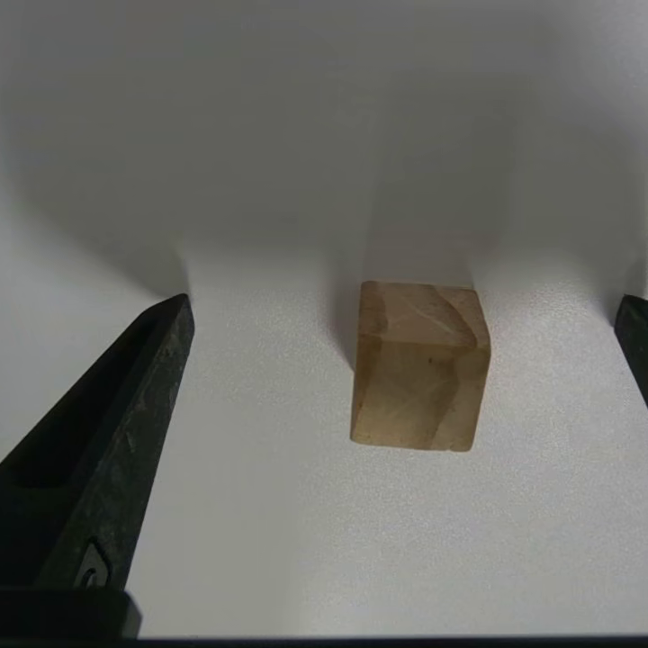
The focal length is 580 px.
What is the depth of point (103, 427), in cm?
8.3
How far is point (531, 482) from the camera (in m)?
0.16
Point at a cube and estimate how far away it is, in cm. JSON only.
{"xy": [418, 369], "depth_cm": 11.0}
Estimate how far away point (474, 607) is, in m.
0.18
